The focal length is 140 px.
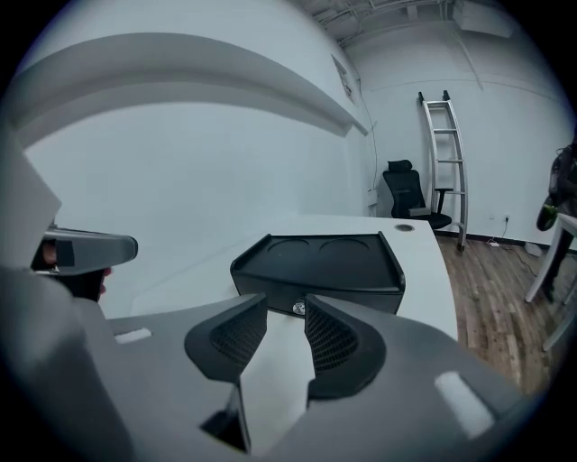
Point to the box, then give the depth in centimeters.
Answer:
[316,262], 20.0 centimeters

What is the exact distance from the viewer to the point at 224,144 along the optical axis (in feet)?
1.44

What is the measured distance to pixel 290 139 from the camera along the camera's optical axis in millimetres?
690

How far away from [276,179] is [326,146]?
2.170ft

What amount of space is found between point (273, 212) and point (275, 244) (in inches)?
14.86

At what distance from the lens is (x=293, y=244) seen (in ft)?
0.87

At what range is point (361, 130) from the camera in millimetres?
1397

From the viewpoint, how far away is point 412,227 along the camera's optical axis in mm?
361

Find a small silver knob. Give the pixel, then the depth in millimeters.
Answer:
(298, 309), 170 millimeters

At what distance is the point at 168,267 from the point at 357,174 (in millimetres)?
1667

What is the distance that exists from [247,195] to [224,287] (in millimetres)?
370

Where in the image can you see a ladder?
[442,154]

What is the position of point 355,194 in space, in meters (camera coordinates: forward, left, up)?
(1.392, -0.766, 0.366)

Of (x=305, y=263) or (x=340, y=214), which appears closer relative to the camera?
(x=305, y=263)

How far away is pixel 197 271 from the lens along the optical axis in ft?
1.20

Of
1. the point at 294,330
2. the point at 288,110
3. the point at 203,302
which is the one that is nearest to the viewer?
the point at 294,330

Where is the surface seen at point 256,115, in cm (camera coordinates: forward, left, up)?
(51.9, 13.9, 51.6)

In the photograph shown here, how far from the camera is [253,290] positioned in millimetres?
201

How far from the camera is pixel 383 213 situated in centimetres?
179.7

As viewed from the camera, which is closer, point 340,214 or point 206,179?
point 206,179
